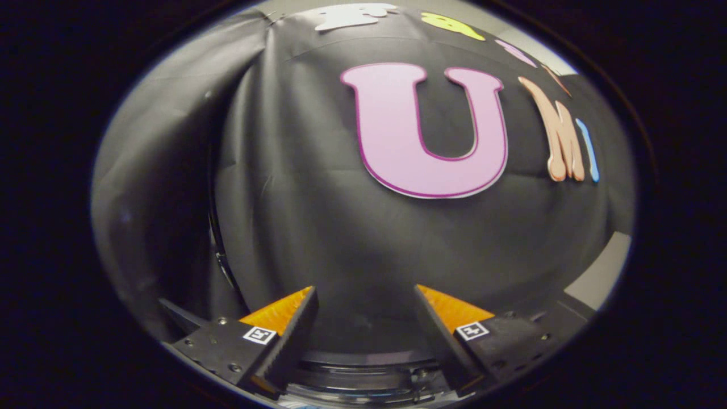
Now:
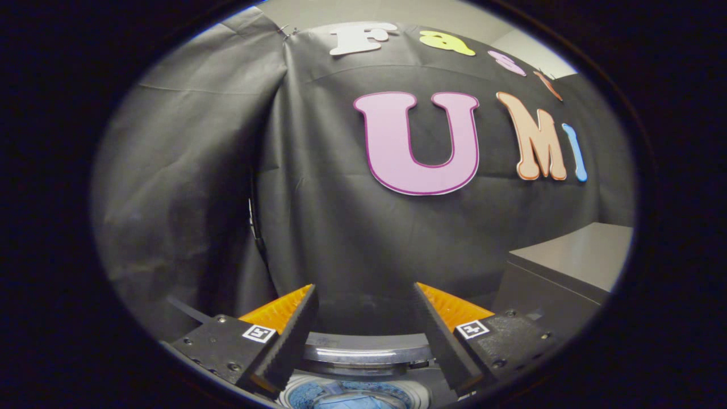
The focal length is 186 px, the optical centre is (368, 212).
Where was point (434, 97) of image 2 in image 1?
[448, 72]
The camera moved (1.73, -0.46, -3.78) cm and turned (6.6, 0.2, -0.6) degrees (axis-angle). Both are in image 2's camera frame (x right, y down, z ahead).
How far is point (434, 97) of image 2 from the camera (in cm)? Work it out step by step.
In image 1: (448, 72)
Lens distortion: too large to triangulate
Estimated depth ≈ 28.5 cm
